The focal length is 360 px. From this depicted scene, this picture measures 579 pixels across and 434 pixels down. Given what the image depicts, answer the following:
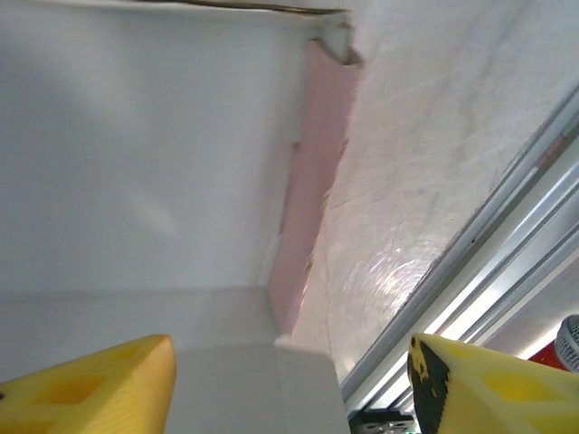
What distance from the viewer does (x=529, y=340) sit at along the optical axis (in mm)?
300

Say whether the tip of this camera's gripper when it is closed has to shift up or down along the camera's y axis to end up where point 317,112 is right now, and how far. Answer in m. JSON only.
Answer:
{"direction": "up", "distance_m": 0.073}

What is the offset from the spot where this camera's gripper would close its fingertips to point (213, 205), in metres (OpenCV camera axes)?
(-0.033, -0.041, 0.062)

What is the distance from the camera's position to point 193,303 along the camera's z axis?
18.7 cm

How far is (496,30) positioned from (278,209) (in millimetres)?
108

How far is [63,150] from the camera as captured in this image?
0.415 feet

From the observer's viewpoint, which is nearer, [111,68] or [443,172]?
[111,68]

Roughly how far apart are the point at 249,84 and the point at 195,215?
2.44 inches

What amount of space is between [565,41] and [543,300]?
20.2 centimetres

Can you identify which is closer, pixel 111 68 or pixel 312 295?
pixel 111 68

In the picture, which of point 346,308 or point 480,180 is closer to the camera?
point 480,180

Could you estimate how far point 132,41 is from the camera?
108 millimetres

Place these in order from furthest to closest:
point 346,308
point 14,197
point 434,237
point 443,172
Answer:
point 346,308 > point 434,237 > point 443,172 > point 14,197

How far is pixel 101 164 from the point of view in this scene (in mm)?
132

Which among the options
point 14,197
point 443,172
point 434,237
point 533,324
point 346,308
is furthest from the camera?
point 533,324

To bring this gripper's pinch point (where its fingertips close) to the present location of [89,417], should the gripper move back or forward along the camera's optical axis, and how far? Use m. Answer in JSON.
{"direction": "back", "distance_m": 0.036}

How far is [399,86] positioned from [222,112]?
0.068 metres

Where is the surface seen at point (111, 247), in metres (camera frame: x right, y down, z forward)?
(-0.078, 0.013, 0.159)

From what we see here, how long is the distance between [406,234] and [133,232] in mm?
136

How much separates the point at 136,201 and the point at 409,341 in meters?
0.223

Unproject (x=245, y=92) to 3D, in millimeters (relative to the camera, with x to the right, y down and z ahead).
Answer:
(-14, -44, 125)

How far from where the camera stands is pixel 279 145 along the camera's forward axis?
0.141 metres

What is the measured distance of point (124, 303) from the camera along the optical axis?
181mm

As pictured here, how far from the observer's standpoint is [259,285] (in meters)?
0.195

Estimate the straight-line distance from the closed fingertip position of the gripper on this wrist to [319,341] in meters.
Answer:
0.162

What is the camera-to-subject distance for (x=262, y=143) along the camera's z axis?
5.50 inches

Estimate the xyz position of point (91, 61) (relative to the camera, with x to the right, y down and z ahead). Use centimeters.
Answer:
(-6.0, -4.9, 11.0)
